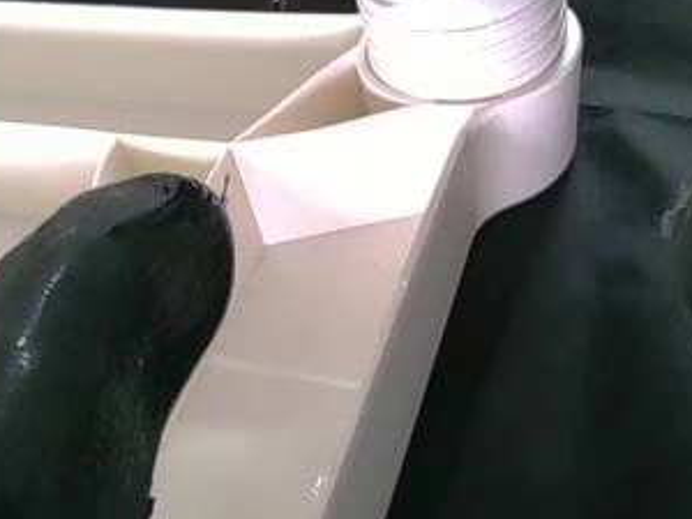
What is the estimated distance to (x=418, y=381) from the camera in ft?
0.68

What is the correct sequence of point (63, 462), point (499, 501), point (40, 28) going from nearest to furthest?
point (63, 462), point (499, 501), point (40, 28)

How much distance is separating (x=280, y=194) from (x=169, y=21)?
0.258 ft

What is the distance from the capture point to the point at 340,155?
0.716ft

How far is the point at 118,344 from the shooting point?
0.243ft

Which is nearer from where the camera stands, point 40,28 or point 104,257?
point 104,257

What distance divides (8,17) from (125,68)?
41 mm

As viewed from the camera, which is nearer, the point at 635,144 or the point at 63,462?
the point at 63,462

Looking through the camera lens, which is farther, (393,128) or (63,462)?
(393,128)

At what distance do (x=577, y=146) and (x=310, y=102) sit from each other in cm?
8.5

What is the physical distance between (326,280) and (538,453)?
0.206 feet

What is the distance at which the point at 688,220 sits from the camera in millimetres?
100

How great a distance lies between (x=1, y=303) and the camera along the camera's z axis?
0.07m

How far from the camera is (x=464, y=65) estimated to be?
8.33 inches

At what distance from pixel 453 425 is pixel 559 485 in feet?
0.09

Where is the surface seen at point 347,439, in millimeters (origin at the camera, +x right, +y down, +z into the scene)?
(0, 31, 169)

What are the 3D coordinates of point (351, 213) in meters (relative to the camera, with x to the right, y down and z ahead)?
(0.002, -0.012, 0.227)

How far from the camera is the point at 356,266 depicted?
22.7cm

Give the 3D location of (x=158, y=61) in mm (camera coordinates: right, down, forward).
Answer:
(-56, -60, 279)

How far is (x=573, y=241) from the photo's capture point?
0.797 ft

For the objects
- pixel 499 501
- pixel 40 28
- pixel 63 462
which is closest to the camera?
pixel 63 462

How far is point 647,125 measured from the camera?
0.27 meters
